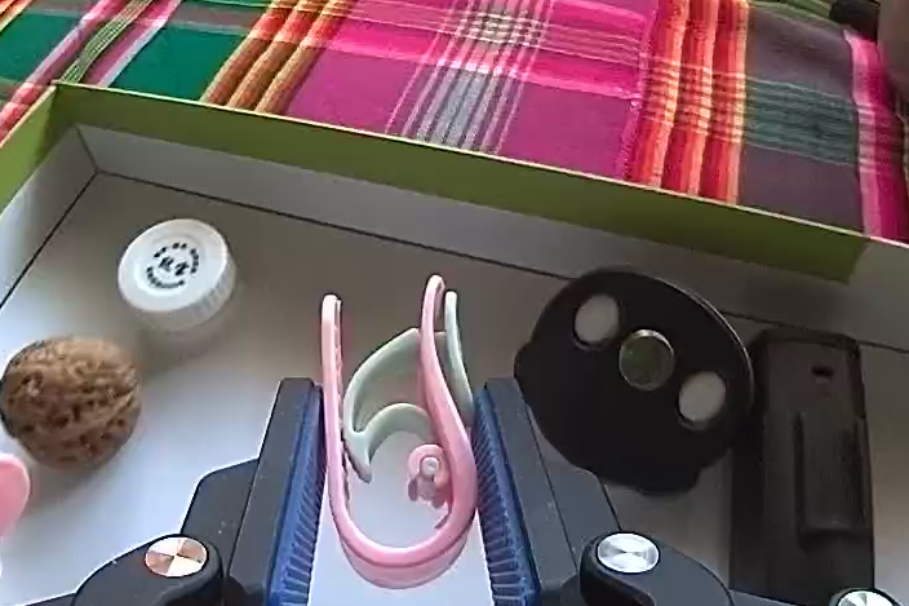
Sorting the white cap at [174, 273] and the black round disc by pixel x in descending order, which comes first, the black round disc or the white cap at [174, 273]? Answer: the black round disc
Where would you grab the walnut, its left or right side, to pull it out toward the nearest side edge of the image? Answer: left
In a horizontally flipped copy of this photo, is the walnut to the right or left of the black round disc? Answer: right
Gust hitting the white cap at [174, 273] on its outward-facing side: would it move right or left in the photo? Answer: right
